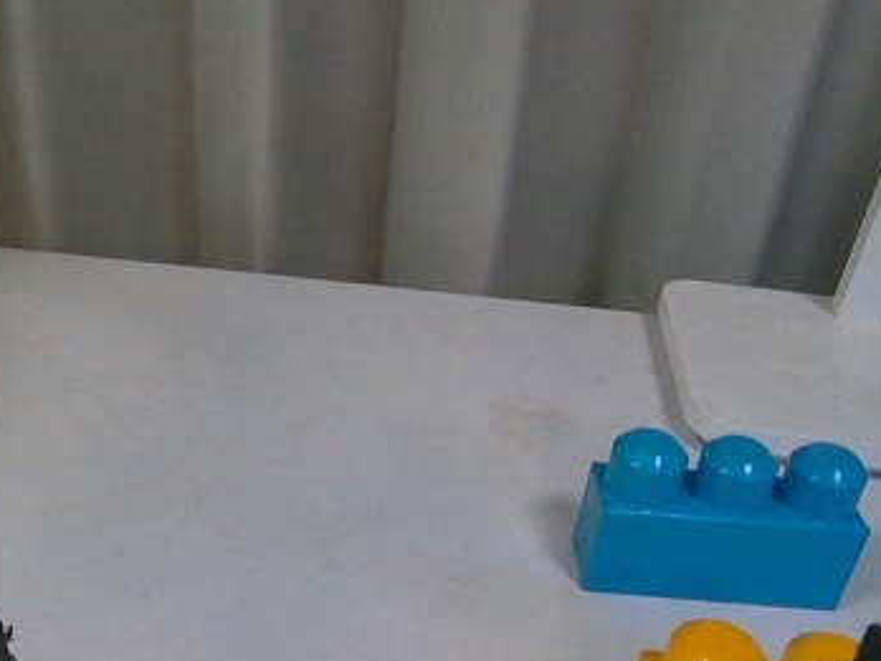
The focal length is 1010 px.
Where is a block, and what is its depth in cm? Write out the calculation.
Location: (722, 530)
Endpoints: (715, 601), (729, 437)
Size in the image = sqrt((729 - 715)^2 + (601 - 437)^2) = 165 px
True size: about 6.2 cm
Depth = focal length * true size / size in the image = 1010 * 6.2 / 165 = 38.0 cm
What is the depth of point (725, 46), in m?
0.556
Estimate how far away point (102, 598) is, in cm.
36.2
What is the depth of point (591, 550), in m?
0.369
